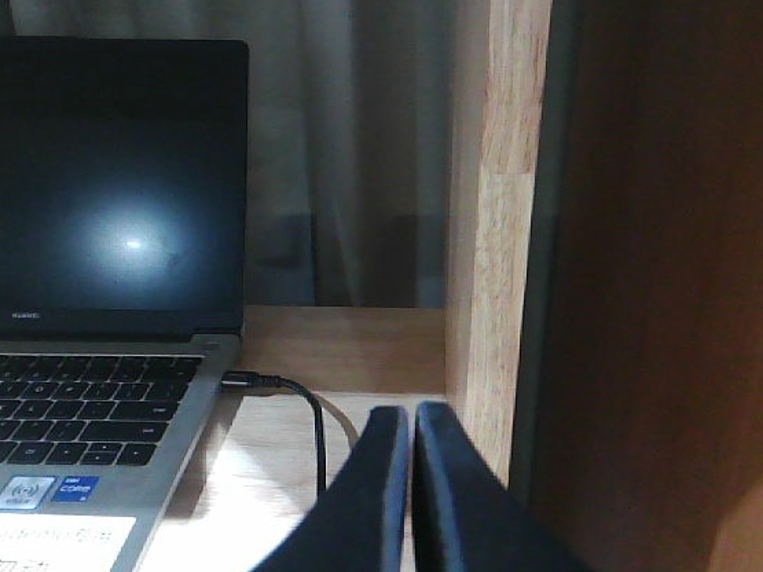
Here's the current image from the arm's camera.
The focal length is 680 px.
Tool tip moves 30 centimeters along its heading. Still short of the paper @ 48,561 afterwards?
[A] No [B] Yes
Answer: [A] No
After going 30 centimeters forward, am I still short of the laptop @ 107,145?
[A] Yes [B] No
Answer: [A] Yes
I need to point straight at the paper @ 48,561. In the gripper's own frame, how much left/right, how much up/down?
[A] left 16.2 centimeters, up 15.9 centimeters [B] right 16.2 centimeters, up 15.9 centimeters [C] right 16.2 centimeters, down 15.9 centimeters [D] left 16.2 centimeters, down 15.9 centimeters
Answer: [D] left 16.2 centimeters, down 15.9 centimeters
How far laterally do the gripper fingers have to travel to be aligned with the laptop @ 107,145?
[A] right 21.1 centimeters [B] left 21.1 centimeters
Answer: [B] left 21.1 centimeters
